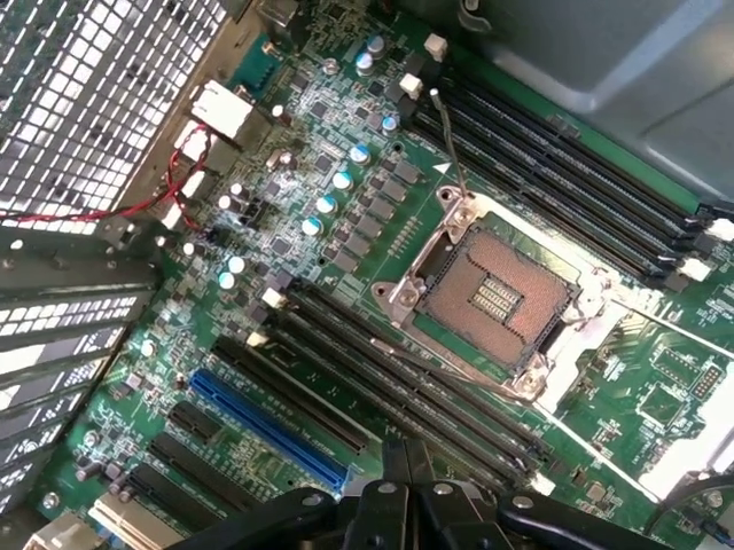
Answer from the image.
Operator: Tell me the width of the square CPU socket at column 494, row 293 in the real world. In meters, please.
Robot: 0.058
